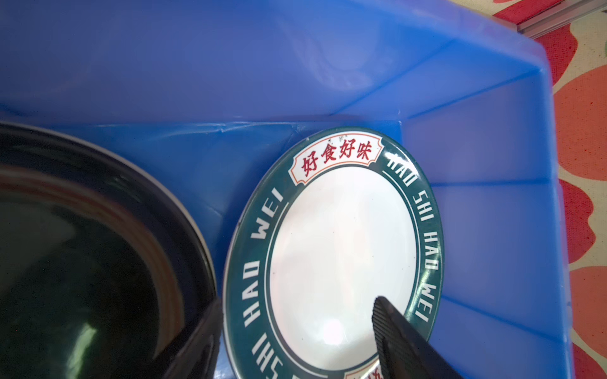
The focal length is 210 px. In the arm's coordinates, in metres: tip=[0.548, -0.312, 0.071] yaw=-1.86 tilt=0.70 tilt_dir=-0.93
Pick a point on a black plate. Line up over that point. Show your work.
Black plate: pixel (82, 262)
Going straight down, the gripper lands at: (272, 284)
Error right in the picture ~ -0.081 m
Error up in the picture ~ 0.021 m
Picture right, in the arm's axes = (cos(yaw), sin(yaw)) = (cos(-1.86), sin(-1.86)) = (-0.285, -0.958)
Picture up, in the arm's axes = (-sin(yaw), cos(yaw)) = (0.958, -0.285)
Move = error right * picture right + error up * picture up = -0.081 * (-0.285, -0.958) + 0.021 * (0.958, -0.285) = (0.043, 0.072) m
Goal = tip + move = (0.548, -0.312) + (0.043, 0.072) = (0.591, -0.240) m
Distance to move = sqrt(0.043**2 + 0.072**2) = 0.084 m
Lined up to begin with (within 0.02 m)? 0.084 >= 0.02, so no
